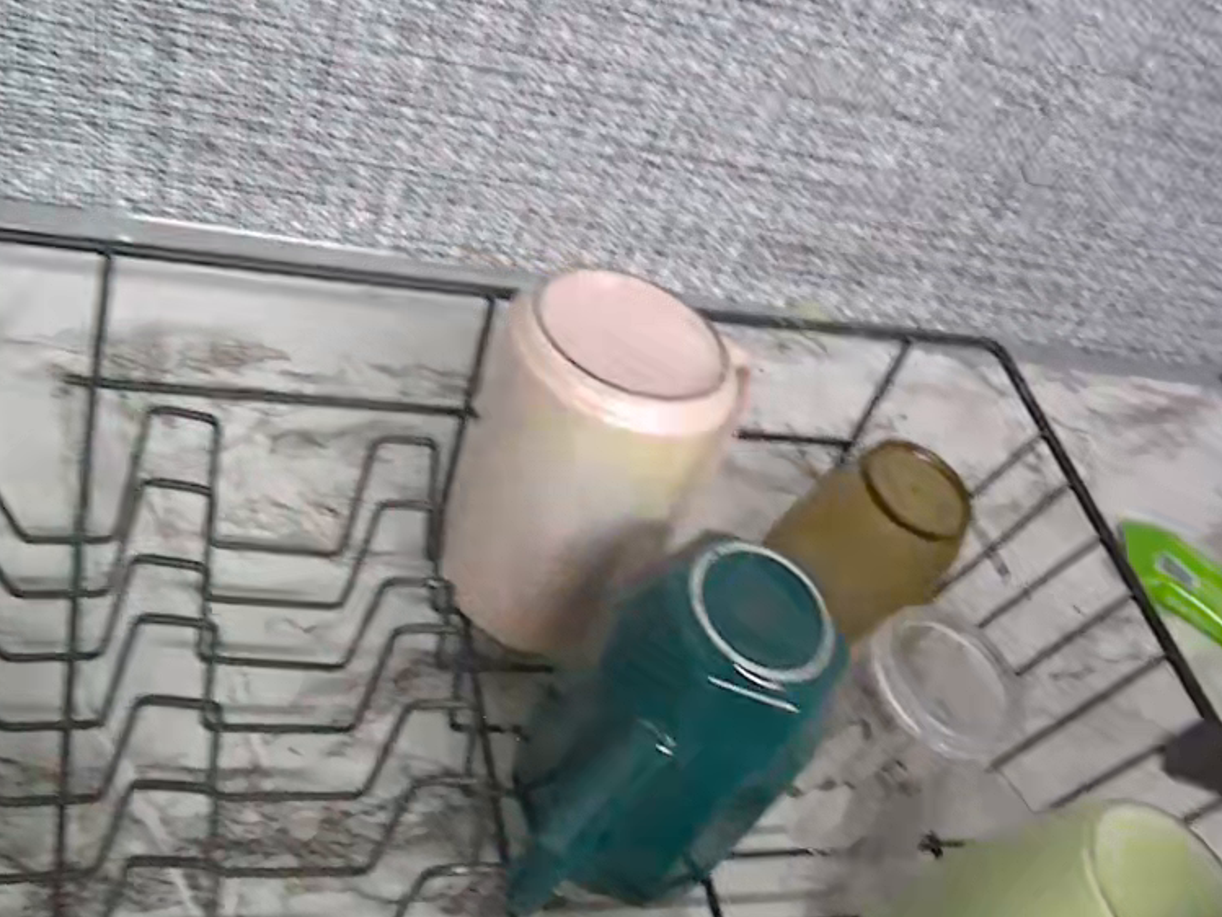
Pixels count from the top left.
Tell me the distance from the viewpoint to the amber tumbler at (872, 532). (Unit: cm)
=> About 41.3 cm
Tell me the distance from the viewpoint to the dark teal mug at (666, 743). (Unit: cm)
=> About 31.3 cm
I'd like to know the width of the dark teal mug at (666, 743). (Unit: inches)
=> About 2.7 in
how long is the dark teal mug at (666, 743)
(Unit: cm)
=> About 12.7 cm
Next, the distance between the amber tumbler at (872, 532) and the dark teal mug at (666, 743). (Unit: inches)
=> About 5.9 in
